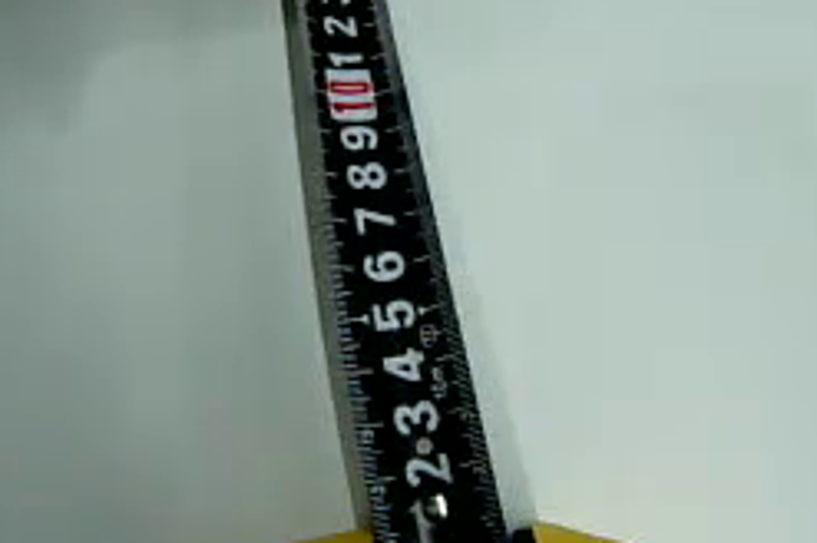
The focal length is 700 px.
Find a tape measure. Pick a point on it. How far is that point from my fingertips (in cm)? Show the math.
Where the fingertips would meet: at (470, 503), depth ≈ 12.5 cm
Tape measure: at (395, 342), depth ≈ 12.1 cm
Ahead = object depth - fingertip depth = 12.1 - 12.5 = -0.4 cm
Right of the fingertips ≈ -1.4 cm
Down from the fingertips ≈ -3.4 cm
Distance = sqrt(ahead^2 + right^2 + down^2) = sqrt((-0.4)^2 + (-1.4)^2 + (-3.4)^2) = 3.7 cm
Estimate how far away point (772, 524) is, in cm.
12.9
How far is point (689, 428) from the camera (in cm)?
13.7
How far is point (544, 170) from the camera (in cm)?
15.9
